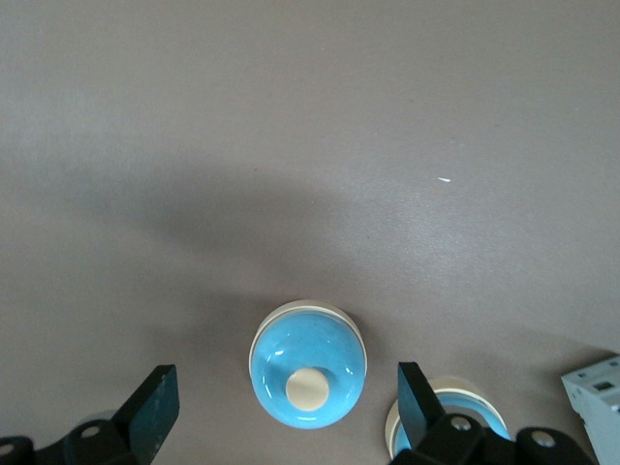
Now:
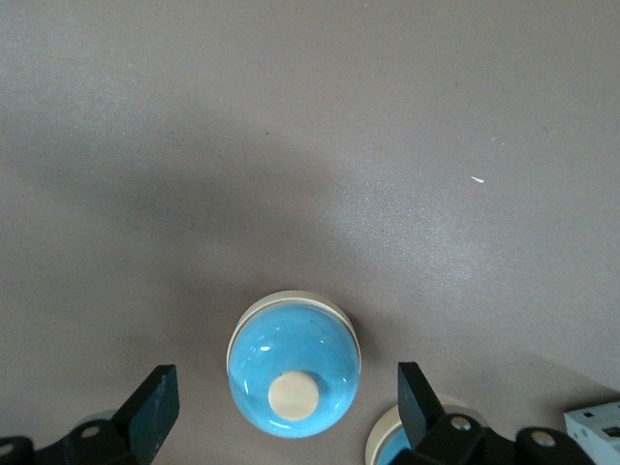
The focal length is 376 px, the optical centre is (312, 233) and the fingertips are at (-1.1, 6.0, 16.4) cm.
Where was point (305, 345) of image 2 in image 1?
[313, 346]
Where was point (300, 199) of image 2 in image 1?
[293, 220]
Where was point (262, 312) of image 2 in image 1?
[274, 322]
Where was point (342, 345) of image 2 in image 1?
[346, 342]
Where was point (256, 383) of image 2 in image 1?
[273, 380]
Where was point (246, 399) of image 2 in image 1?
[267, 397]
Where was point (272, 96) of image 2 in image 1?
[255, 137]
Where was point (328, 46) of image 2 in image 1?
[296, 87]
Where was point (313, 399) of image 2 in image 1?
[324, 391]
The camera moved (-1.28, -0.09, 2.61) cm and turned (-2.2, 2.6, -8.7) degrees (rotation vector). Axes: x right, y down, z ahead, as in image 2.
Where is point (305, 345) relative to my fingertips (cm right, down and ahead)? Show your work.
Match in image 1: (313, 346)
Lens distortion: small
With the camera's turn undone = (313, 346) rotated by (2.2, -2.6, 8.7) degrees = (280, 328)
Shift in x = 280 - 305 = -25 px
Pixels from centre = 280 - 312 = -32 px
Depth = (focal length × move right - pixels from centre × move ahead) / shift = (376 × (-1.28) - (-32) × 2.61) / (-25) = (-481.28 - (-83.52)) / (-25) = -397.76 / (-25) = 15.9 cm
Right of the camera = (x - centre x) × depth / focal length = (305 - 312) × 15.9 / 376 = -0.3 cm
Down from the camera = (y - centre y) × depth / focal length = (345 - 233) × 15.9 / 376 = 4.7 cm
Offset = (right, down, depth) - fingertips = (-0.3, 4.7, 15.9) - (-1.1, 6.0, 16.4) = (0.8, -1.3, -0.5) cm
If I closed now, would that point be between the fingertips? maybe
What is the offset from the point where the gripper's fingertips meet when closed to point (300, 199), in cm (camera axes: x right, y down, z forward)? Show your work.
Match in image 1: (293, 220)
Lens distortion: small
With the camera's turn undone = (293, 220) rotated by (2.2, -2.6, 8.7) degrees = (279, 201)
Shift in x = 279 - 300 = -21 px
Pixels from centre = 279 - 312 = -33 px
Depth = (focal length × move right - pixels from centre × move ahead) / shift = (376 × (-1.28) - (-33) × 2.61) / (-21) = (-481.28 - (-86.13)) / (-21) = -395.15 / (-21) = 18.8 cm
Right of the camera = (x - centre x) × depth / focal length = (300 - 312) × 18.8 / 376 = -0.6 cm
Down from the camera = (y - centre y) × depth / focal length = (199 - 233) × 18.8 / 376 = -1.7 cm
Offset = (right, down, depth) - fingertips = (-0.6, -1.7, 18.8) - (-1.1, 6.0, 16.4) = (0.5, -7.7, 2.4) cm
If I closed now, would that point be between the fingertips? no
